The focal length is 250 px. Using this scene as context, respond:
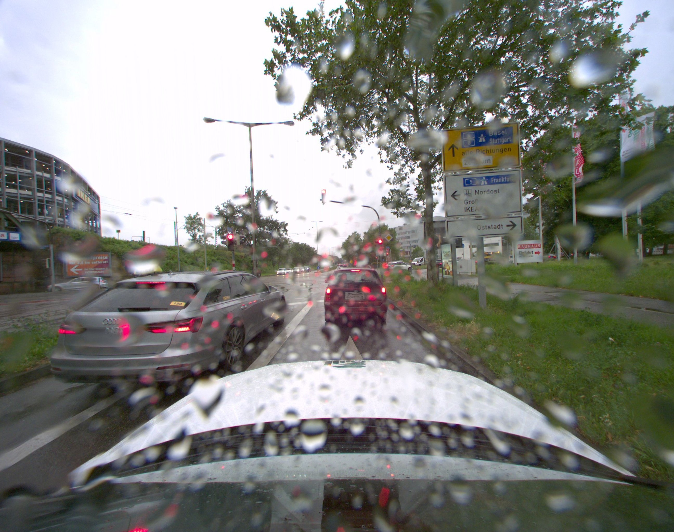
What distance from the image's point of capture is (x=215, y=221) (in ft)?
210

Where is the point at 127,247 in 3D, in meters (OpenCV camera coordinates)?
(-30.24, -2.42, 35.50)

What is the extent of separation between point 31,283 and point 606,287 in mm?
46610

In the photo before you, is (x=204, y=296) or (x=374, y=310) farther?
(x=374, y=310)

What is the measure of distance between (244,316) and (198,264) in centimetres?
4386

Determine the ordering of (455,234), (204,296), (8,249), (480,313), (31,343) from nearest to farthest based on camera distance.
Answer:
(204,296) → (31,343) → (480,313) → (455,234) → (8,249)

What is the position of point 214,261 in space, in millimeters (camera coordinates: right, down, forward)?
(-26482, -627, 52444)

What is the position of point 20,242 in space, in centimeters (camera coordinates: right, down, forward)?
(-3288, -224, 2580)

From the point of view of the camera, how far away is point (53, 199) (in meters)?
57.0

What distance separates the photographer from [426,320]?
20.5 feet

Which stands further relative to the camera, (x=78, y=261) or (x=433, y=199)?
(x=78, y=261)

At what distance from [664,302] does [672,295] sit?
2.89 feet

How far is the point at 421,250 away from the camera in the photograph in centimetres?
717

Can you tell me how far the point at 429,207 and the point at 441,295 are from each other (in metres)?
3.56

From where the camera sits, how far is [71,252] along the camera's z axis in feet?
94.3

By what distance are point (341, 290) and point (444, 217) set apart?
11.4ft

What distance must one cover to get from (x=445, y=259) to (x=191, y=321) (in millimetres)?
6185

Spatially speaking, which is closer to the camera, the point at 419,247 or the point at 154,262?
the point at 419,247

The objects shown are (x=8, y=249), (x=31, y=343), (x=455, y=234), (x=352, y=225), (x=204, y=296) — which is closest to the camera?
(x=204, y=296)

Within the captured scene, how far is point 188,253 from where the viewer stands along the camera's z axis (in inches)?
1932

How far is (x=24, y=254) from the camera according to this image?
2674 cm

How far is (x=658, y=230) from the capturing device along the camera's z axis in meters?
8.26

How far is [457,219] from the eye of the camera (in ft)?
22.3
